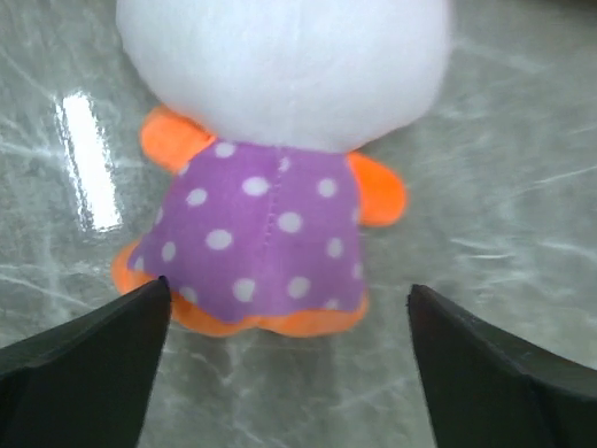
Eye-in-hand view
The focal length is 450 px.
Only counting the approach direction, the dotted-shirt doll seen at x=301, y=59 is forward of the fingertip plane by 0.05 meters.
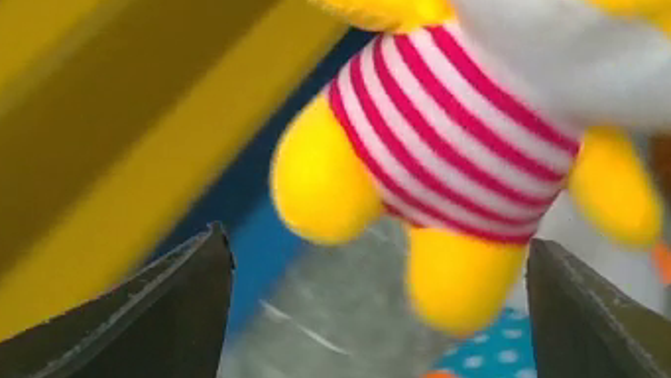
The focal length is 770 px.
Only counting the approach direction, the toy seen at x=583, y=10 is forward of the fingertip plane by 0.08 meters.
